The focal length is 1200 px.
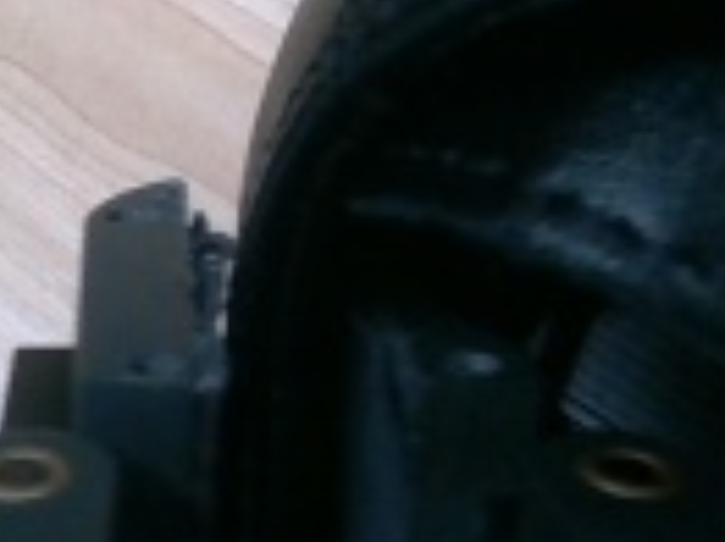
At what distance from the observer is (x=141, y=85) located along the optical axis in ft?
0.590

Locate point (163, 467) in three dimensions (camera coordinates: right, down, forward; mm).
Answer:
(-14, 13, 81)

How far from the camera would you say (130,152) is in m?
0.180

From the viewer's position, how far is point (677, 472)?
0.078 m

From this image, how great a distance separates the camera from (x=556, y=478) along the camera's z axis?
0.076 meters

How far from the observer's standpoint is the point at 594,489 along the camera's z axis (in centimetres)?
7.6

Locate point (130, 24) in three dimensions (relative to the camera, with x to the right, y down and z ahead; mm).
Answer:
(-36, -38, 181)

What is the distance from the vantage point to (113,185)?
18.1 centimetres

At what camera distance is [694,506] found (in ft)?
0.247

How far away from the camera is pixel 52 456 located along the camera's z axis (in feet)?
0.240

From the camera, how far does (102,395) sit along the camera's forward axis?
7.8cm
